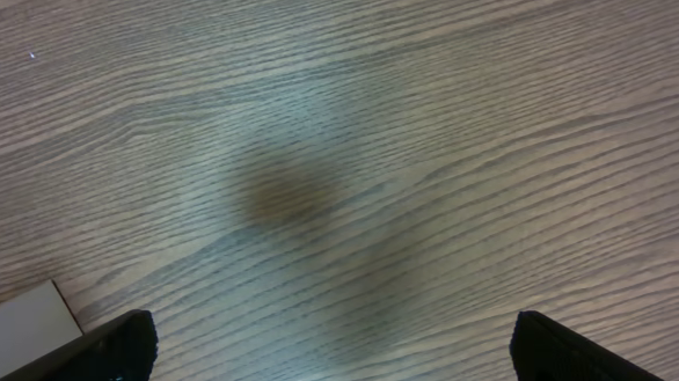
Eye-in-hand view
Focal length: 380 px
### So how far is the spot at [65, 335] from the spot at [165, 13] in mm?
230 mm

### So how far is the spot at [28, 81] from the spot at [563, 321] in mm?
417 mm

### So how far is the spot at [56, 38] from the spot at [338, 82] in mm?
185 mm

### Estimate the distance from the camera to the spot at [563, 321]. (Unit: mm)
295 mm

### How far off is the spot at [65, 335] from whoever took this picture in mm?
251 mm

### What's the distance from my viewpoint to the spot at [165, 13] in mm?
241 mm

### What depth would a depth sensor at the camera report for the spot at [338, 82] in mm?
258 mm

